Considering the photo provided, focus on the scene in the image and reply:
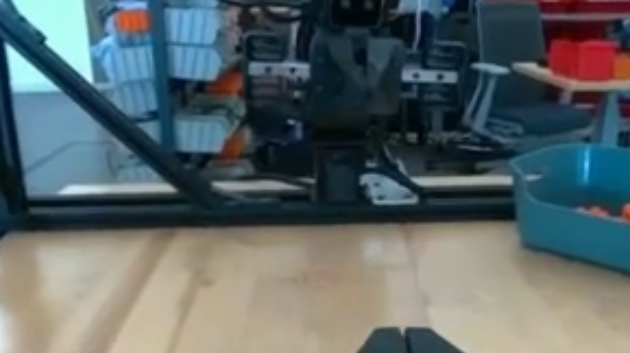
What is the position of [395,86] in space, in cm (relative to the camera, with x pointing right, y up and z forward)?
(6.4, 7.0, 56.2)

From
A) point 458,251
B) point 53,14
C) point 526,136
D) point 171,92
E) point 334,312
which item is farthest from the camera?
point 53,14

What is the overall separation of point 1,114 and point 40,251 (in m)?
0.147

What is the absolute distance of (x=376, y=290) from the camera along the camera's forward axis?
1.914 feet

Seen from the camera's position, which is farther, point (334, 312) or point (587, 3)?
point (587, 3)

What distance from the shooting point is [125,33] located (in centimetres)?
285.8

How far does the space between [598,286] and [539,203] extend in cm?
9.4

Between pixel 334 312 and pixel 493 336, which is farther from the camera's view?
pixel 334 312

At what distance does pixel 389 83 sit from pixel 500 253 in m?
0.211

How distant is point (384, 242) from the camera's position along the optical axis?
0.696 m

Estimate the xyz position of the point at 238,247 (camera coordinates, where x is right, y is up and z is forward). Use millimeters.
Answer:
(-75, -71, 694)

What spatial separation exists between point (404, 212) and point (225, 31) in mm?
2249

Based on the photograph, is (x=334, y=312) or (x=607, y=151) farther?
(x=607, y=151)

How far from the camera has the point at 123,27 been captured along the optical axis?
2858mm

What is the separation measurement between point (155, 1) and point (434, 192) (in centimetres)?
228.8

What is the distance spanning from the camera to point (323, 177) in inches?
29.76

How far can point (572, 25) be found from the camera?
3.760 m

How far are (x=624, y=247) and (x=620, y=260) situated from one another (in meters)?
0.013

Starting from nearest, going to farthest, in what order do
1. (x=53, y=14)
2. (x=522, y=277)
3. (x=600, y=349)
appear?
(x=600, y=349)
(x=522, y=277)
(x=53, y=14)

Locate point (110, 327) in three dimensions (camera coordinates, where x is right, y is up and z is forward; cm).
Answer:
(-15.5, -11.5, 52.8)

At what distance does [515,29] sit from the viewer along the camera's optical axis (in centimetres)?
340.1

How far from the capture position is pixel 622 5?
3.822 meters

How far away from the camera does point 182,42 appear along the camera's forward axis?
288.2 centimetres
